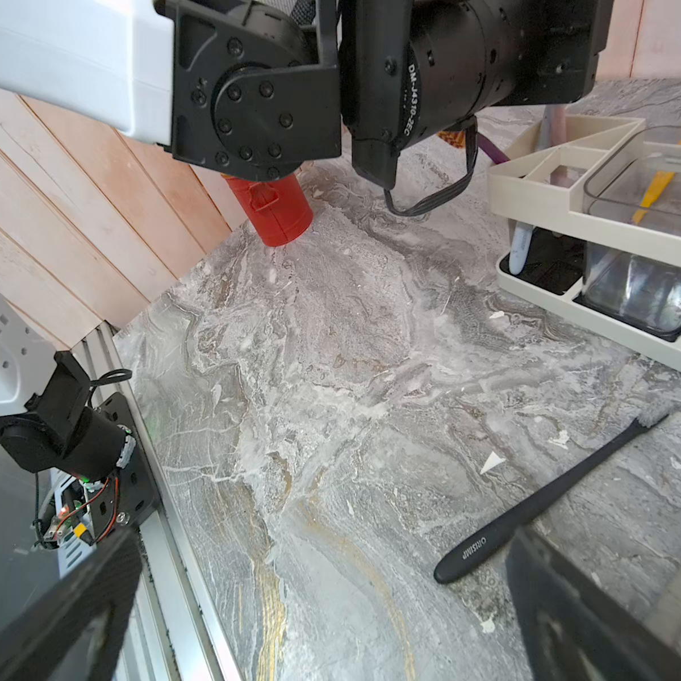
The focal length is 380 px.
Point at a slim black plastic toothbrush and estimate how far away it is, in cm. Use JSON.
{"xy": [547, 498], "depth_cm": 24.9}
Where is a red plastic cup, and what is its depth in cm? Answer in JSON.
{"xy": [275, 213], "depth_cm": 55.6}
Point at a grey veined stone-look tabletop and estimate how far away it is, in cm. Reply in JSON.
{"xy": [334, 366], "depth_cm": 40.1}
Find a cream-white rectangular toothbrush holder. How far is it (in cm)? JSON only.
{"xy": [531, 197], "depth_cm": 27.6}
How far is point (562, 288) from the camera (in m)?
0.325
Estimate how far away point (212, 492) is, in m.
0.371
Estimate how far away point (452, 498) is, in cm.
27.8
